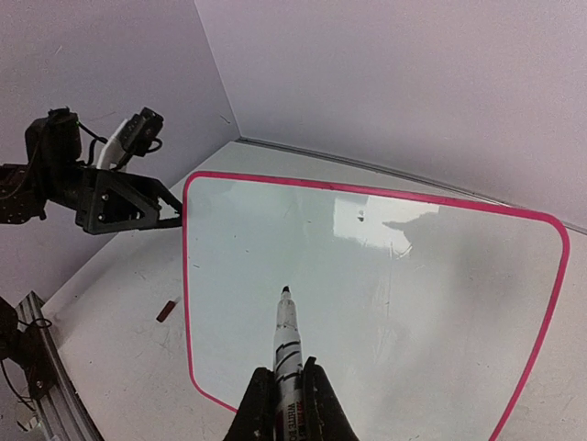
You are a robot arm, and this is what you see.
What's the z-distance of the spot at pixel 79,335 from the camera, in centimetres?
The camera is 50.3 cm from the spot at pixel 79,335.
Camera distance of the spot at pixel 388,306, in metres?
About 0.232 m.
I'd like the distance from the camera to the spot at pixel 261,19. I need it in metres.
It's 0.618 m away.
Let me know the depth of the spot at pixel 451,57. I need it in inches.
Approximately 16.7 in.
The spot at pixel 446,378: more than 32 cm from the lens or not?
no
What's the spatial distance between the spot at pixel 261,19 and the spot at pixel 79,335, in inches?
I get 30.5 in.
